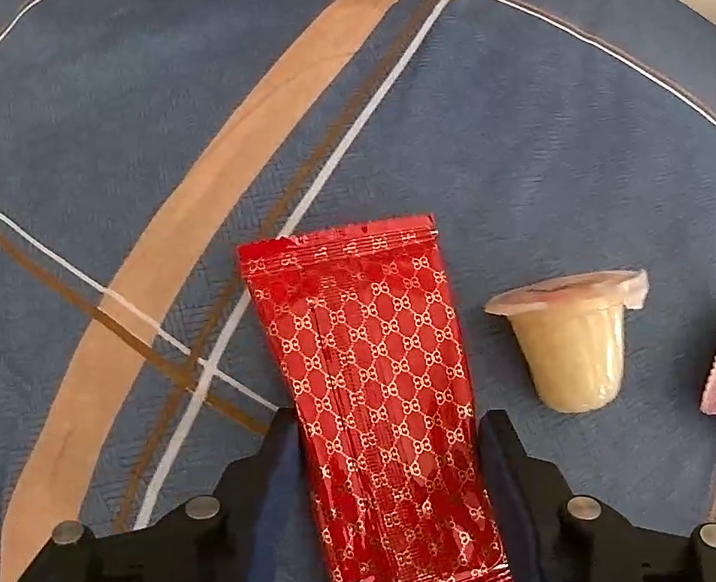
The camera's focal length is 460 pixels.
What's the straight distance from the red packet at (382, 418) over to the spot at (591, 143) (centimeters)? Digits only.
14.3
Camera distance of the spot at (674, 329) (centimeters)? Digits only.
14.5
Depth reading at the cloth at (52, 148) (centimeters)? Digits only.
15.3
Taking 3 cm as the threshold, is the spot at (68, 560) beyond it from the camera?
yep
